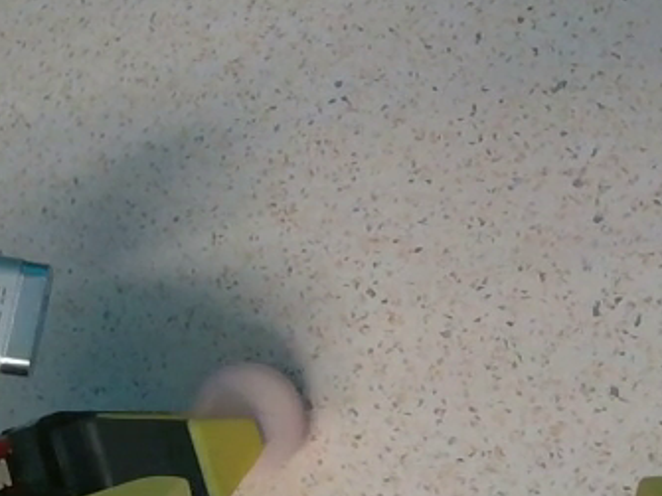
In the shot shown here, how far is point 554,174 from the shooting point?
31.3cm

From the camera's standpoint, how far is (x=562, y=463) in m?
0.288

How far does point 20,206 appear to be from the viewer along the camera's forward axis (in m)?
0.468

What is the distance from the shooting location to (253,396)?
0.328m

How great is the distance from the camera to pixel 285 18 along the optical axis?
15.80 inches

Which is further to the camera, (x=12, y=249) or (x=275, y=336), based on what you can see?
(x=12, y=249)

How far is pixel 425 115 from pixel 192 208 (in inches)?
5.21

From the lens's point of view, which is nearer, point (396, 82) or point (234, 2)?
point (396, 82)

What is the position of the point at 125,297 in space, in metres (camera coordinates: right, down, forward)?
(-0.106, 0.025, 0.413)

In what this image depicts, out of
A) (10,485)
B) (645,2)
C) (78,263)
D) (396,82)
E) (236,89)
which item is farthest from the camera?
(78,263)

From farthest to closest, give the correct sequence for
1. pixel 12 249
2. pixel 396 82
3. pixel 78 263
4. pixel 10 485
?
pixel 12 249 > pixel 78 263 > pixel 396 82 > pixel 10 485

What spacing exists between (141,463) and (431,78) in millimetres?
204

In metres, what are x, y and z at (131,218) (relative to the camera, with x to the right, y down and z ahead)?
(-0.106, -0.016, 0.423)

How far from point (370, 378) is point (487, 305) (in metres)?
0.060

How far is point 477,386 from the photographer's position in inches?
12.22

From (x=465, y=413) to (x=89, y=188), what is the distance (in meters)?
0.251

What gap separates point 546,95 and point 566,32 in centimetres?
3.0

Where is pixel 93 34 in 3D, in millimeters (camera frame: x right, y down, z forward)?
(-141, -128, 472)

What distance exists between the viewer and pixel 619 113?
305 mm

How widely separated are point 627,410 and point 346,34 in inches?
8.63

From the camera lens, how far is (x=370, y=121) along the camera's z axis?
362 mm

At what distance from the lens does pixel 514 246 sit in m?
0.315

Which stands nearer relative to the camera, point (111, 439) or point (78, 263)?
point (111, 439)
